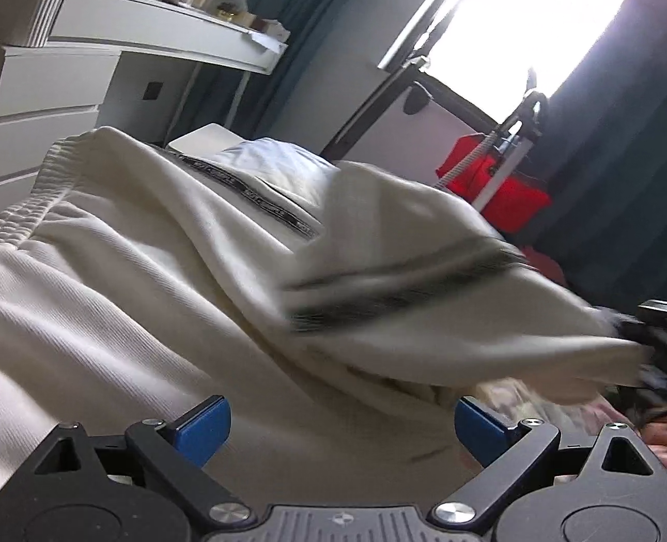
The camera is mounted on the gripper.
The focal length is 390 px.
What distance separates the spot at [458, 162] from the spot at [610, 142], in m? My estimate is 0.720 metres.
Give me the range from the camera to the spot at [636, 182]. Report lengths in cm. Looks like 118.8 centimetres.
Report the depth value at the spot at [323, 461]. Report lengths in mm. Approximately 175 millimetres.
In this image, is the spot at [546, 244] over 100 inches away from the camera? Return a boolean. false
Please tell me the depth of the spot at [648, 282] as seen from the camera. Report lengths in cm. Somewhere near 126.5 centimetres.
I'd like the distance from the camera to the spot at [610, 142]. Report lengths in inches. It's 46.9 inches away.
